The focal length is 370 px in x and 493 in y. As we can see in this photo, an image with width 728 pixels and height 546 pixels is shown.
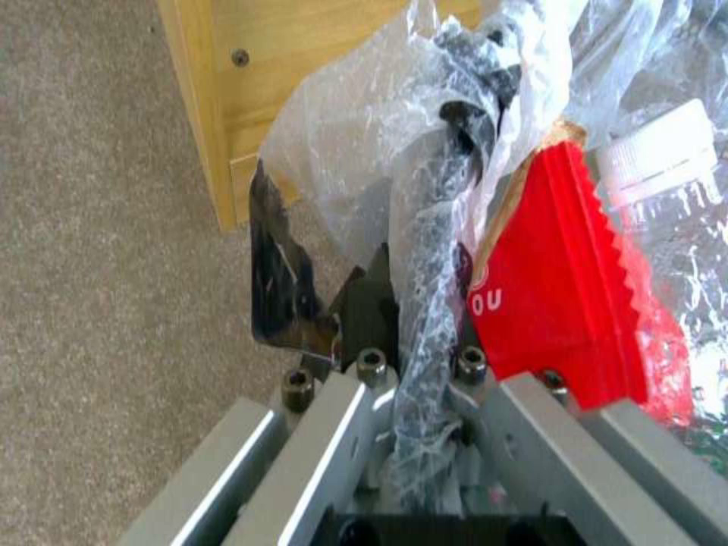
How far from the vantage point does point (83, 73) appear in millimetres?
354

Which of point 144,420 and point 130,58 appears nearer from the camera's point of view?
point 144,420

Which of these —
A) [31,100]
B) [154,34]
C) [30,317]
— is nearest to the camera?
[30,317]

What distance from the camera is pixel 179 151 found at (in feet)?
1.19

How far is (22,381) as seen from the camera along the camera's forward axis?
0.932ft

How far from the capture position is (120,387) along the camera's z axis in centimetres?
30.1

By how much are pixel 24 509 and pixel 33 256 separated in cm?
14.9

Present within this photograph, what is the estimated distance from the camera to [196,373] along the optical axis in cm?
31.9

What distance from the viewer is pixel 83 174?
13.09 inches

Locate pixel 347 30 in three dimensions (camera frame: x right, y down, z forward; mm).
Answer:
(-15, -192, 386)

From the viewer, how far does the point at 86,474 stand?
0.922ft

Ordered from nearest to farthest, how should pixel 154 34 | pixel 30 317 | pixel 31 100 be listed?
1. pixel 30 317
2. pixel 31 100
3. pixel 154 34

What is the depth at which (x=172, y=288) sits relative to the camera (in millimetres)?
330

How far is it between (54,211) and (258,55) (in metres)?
0.21

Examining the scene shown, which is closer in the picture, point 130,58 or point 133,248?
point 133,248

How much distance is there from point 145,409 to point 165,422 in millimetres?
18

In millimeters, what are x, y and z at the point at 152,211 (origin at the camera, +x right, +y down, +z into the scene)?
(-195, -44, 341)

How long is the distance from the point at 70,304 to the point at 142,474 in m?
0.12

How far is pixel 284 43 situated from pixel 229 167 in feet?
0.40

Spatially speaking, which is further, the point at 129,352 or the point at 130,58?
the point at 130,58

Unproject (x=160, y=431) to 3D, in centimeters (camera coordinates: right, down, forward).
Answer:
(-16.6, 9.7, 30.2)

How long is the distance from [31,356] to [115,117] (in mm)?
177

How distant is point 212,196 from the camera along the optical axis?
32.8 cm
